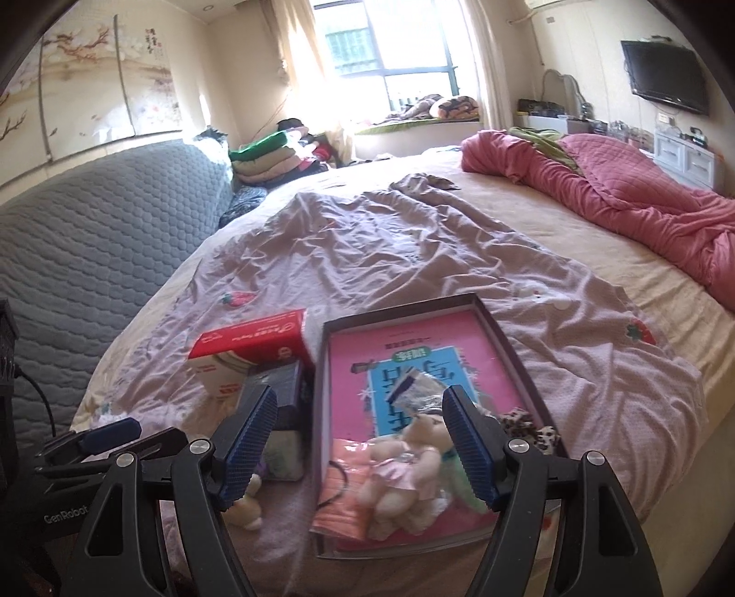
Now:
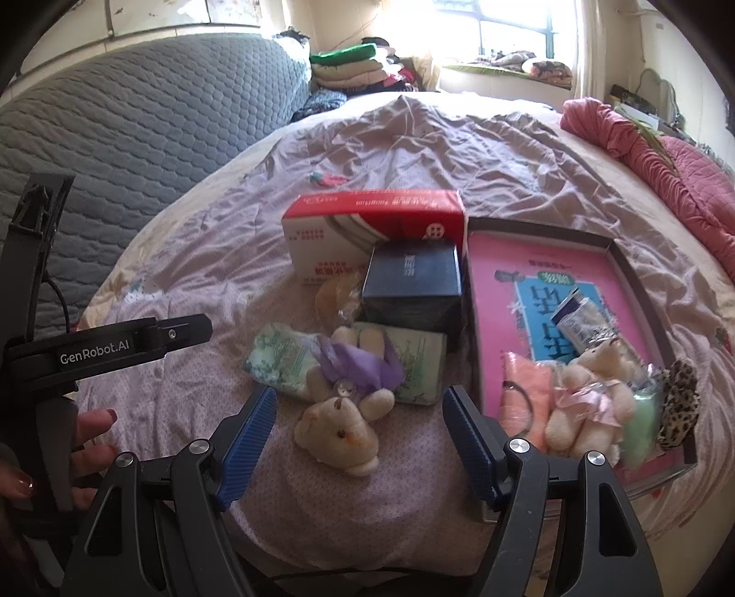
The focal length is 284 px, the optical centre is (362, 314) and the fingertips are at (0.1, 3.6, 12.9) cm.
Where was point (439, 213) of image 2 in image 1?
[284, 338]
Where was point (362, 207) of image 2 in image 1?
[235, 343]
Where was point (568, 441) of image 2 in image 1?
[371, 504]
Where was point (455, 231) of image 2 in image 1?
[299, 348]
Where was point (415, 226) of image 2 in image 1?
[270, 352]
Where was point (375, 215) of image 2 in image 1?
[243, 348]
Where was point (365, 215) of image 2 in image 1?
[236, 350]
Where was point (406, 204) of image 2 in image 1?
[263, 334]
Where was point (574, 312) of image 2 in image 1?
[408, 388]
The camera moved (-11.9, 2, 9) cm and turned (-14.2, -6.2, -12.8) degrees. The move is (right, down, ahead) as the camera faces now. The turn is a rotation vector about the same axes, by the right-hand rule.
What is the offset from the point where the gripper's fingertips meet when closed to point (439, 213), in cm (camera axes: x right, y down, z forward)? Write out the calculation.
Match in image 1: (284, 338)
Lens distortion: too large to triangulate
Depth: about 23.2 cm
Right of the camera: about 6.8 cm
Down from the camera: about -8.9 cm
Offset = (right, down, depth) - fingertips = (6.8, -8.9, 23.2) - (0.1, 3.6, 12.9) = (6.7, -12.5, 10.3) cm
Between the fingers? no
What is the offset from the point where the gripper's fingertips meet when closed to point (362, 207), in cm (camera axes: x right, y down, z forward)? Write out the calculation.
Match in image 1: (235, 343)
Lens distortion: too large to triangulate
Depth: about 25.2 cm
Right of the camera: about 0.0 cm
Down from the camera: about -10.0 cm
Offset = (right, down, depth) - fingertips = (0.0, -10.0, 25.2) - (0.1, 3.6, 12.9) = (-0.1, -13.6, 12.3) cm
Between the fingers? no
